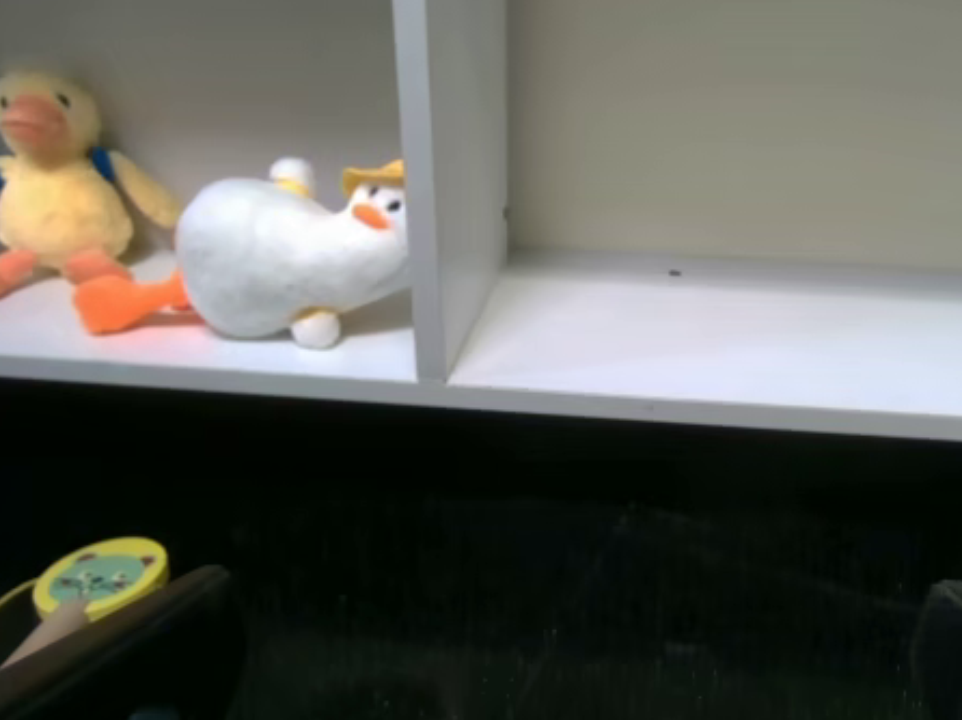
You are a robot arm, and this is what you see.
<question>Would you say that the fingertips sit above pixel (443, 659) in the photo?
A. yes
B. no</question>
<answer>A</answer>
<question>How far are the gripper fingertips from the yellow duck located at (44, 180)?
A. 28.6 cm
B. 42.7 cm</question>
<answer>B</answer>
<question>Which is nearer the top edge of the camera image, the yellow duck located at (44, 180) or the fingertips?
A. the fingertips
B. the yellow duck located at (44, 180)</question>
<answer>B</answer>
